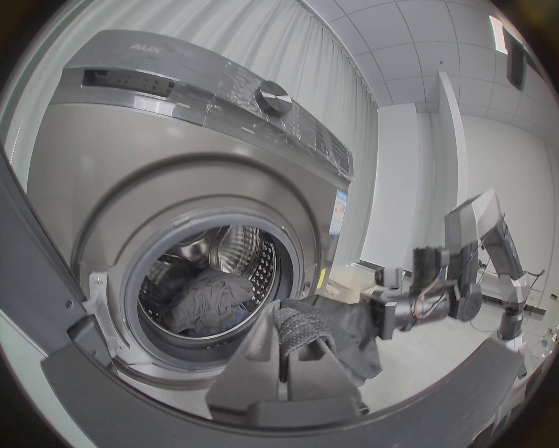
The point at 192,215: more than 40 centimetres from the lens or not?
no
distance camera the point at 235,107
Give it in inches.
6.1 inches.
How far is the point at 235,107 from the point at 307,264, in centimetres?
Close to 32.0 centimetres.
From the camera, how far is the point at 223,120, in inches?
The point at 223,120 sits about 6.0 inches away.
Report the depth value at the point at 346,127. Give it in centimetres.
Somewhere near 138.1 centimetres.
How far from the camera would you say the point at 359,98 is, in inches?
Maybe 62.3 inches.
